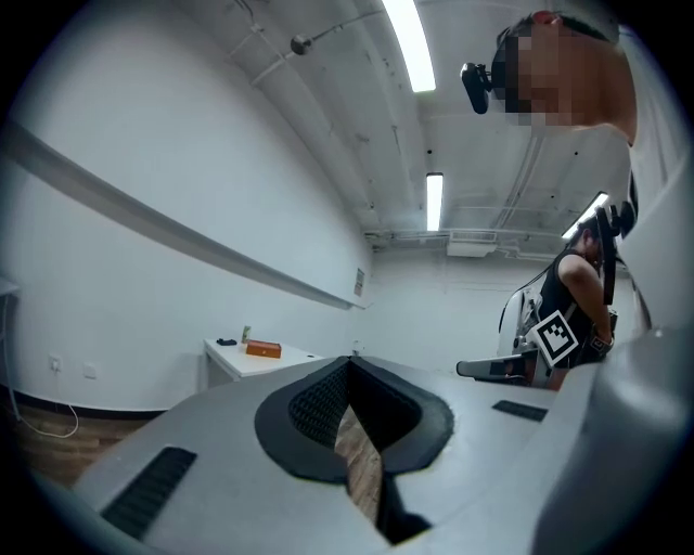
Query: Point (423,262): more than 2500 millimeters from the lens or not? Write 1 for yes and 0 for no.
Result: 1
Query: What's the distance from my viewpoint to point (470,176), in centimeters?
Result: 193.3
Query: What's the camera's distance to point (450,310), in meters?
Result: 3.150
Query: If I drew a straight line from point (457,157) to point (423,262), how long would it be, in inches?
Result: 94.1
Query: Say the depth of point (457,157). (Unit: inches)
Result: 68.7
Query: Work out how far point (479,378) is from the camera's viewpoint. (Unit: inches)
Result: 7.1
